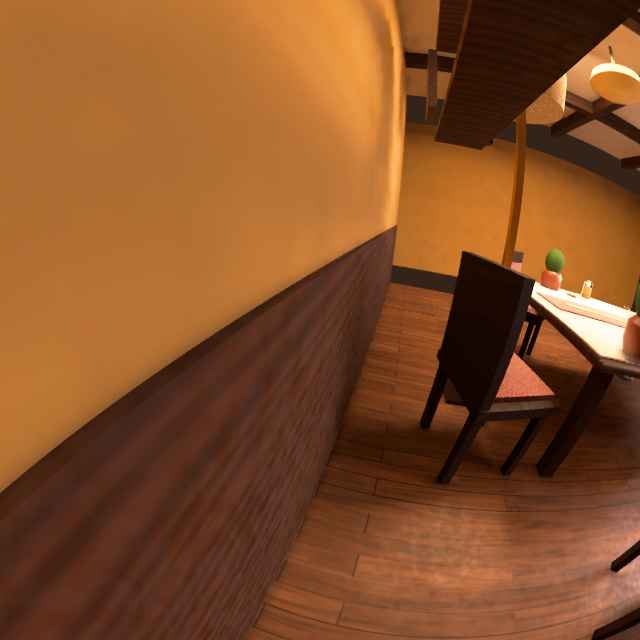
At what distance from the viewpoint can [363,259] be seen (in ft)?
3.608

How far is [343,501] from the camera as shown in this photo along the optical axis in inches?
39.89

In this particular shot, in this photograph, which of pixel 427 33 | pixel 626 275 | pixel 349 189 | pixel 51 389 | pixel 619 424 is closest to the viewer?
pixel 51 389

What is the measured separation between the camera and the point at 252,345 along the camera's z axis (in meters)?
0.334

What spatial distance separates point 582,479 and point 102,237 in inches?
80.83

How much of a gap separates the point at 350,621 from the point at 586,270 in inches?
301.29

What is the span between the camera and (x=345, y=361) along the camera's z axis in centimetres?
112.6

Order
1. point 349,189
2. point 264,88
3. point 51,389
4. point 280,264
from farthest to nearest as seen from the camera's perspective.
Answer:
point 349,189, point 280,264, point 264,88, point 51,389

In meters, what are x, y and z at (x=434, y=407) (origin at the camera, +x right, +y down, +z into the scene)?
(0.617, 0.471, 1.389)

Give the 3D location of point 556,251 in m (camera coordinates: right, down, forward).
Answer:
(1.890, -0.547, 1.657)

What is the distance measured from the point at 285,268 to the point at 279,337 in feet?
0.358

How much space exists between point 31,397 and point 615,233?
27.715 feet

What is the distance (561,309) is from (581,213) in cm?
595.0

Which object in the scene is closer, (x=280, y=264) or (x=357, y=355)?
(x=280, y=264)

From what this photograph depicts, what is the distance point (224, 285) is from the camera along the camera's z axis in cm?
28.8

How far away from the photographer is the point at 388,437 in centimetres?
138.6

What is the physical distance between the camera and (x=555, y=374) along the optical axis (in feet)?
6.562

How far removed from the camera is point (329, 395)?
36.18 inches

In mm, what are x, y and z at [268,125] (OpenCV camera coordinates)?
(-63, -239, 287)

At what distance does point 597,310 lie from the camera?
1.291 metres

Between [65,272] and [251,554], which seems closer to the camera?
[65,272]

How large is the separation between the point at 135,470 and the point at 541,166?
722.6 cm
